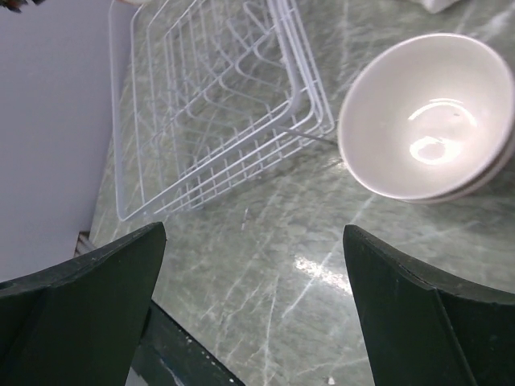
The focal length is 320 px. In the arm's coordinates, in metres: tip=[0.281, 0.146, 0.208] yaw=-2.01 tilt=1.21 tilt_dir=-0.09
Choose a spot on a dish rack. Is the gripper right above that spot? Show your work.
Dish rack: at (220, 100)
Going straight down, the gripper lands at: (402, 243)
Gap right in the picture ≈ -0.255 m
Gap up in the picture ≈ 0.227 m
Picture right, in the arm's axes = (cos(yaw), sin(yaw)) = (cos(-2.01), sin(-2.01)) = (-0.425, -0.905)
Picture up, in the arm's axes = (-sin(yaw), cos(yaw)) = (0.905, -0.425)
Move = gap right × picture right + gap up × picture up = -0.255 × (-0.425, -0.905) + 0.227 × (0.905, -0.425) = (0.314, 0.134) m
Goal = tip + move = (0.281, 0.146) + (0.314, 0.134) = (0.595, 0.280) m
Distance to move = √(0.314² + 0.134²) = 0.341 m
Lined up (within 0.02 m)? 0.341 ≥ 0.02, so no
